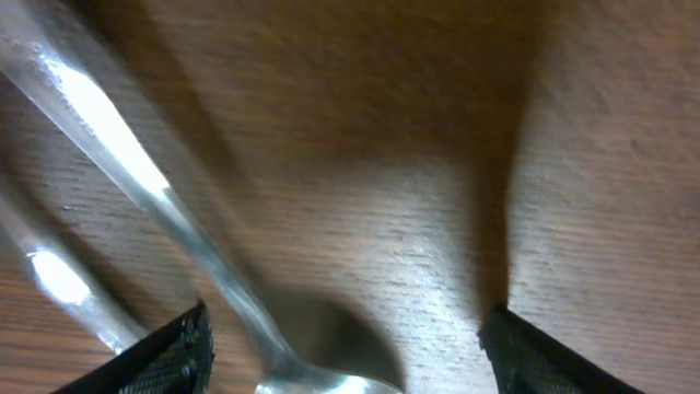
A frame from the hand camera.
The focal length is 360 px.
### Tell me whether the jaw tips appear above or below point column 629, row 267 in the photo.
Below.

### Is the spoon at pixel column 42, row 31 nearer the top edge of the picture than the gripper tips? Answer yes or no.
Yes.

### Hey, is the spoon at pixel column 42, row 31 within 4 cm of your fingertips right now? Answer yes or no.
No.

